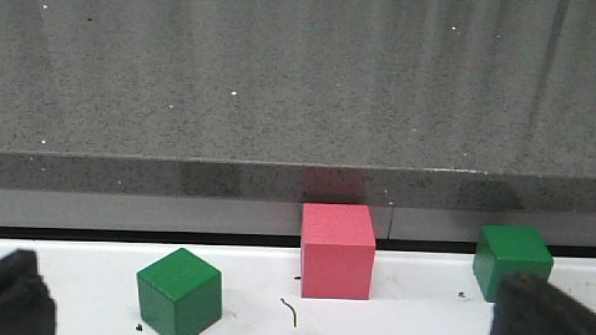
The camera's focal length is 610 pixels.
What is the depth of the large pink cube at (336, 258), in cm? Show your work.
Actual size ≈ 8.2 cm
Edge pixels: (335, 298), (339, 205)
Size in pixels = √((339 - 335)² + (298 - 205)²) = 93 px
Depth = focal length × actual size / size in pixels = 610 × 8.2 / 93 = 53.8 cm
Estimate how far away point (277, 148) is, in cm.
57.0
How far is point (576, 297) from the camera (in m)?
0.549
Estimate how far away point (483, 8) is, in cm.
102.5
